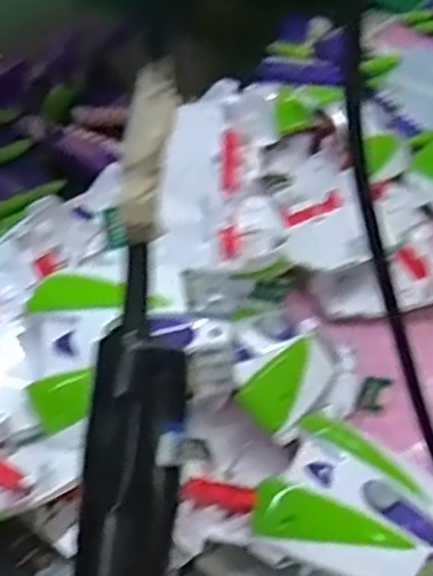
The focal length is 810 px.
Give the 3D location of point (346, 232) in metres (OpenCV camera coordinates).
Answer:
(0.090, -0.037, 0.591)

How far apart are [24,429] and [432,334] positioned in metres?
0.288

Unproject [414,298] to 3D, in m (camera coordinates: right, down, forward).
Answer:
(0.136, 0.008, 0.577)

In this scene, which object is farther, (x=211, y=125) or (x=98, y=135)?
(x=98, y=135)

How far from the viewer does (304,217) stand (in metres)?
0.607

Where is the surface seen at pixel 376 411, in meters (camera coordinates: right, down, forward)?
(0.100, 0.079, 0.517)

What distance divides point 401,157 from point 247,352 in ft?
1.038

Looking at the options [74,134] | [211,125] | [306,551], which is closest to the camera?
[306,551]

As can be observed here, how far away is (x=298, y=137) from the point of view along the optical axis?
27.47 inches

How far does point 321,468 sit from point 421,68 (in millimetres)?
512

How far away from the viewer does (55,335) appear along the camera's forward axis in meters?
0.431

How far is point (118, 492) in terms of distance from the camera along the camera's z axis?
28.6cm

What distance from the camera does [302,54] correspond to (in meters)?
0.830

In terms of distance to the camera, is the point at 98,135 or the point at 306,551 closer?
the point at 306,551

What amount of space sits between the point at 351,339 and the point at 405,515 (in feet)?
0.539

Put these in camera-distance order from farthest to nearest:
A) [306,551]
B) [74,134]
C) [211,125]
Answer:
[74,134]
[211,125]
[306,551]

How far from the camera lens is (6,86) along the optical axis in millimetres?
737

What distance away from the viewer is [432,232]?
2.081 feet

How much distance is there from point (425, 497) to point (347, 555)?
60 mm

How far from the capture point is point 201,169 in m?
0.650

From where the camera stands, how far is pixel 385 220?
625 mm

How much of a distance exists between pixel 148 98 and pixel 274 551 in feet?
0.775
